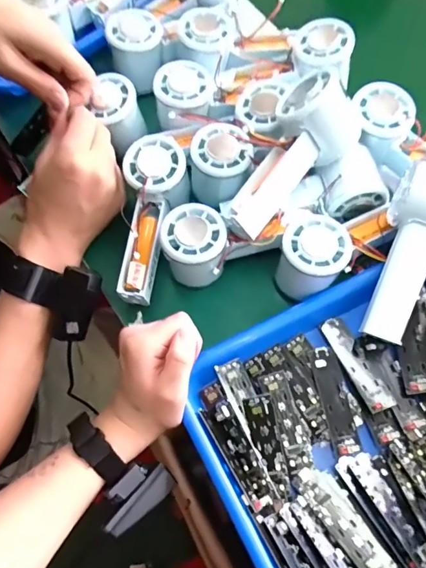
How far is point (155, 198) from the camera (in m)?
0.413
